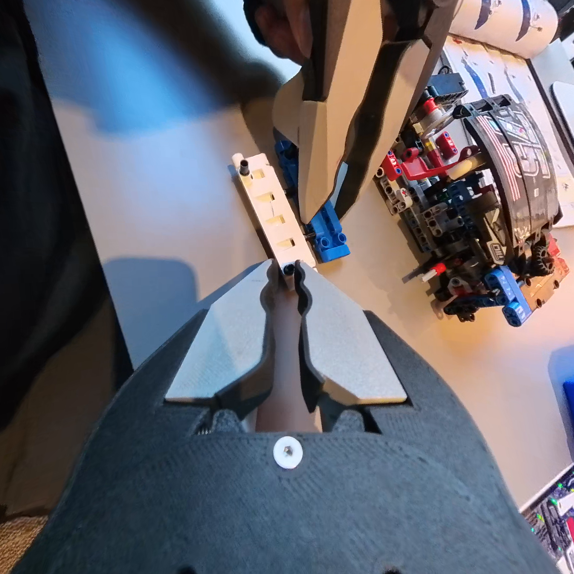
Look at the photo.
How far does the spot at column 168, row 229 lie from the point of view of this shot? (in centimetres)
It's about 13.6 cm away.
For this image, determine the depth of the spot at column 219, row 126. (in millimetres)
Its depth is about 161 mm.
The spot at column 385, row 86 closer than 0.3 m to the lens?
yes
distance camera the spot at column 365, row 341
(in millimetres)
It's about 82 mm away.
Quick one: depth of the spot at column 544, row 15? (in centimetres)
Looks like 30.3 cm.
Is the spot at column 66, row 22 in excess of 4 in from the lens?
yes
